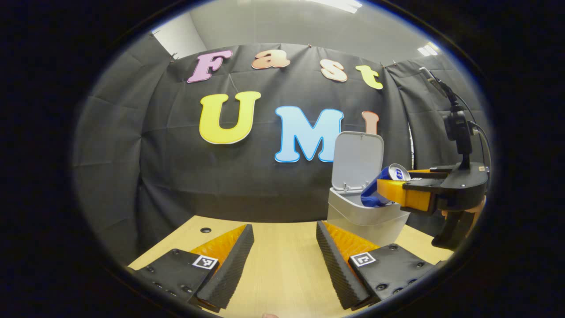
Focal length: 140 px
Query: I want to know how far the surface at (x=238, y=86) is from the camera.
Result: That's 673 mm.
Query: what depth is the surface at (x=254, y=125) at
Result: Approximately 704 mm.
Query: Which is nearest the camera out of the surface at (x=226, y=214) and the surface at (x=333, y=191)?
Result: Going with the surface at (x=333, y=191).
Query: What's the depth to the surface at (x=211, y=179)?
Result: Somewhere near 685 mm.
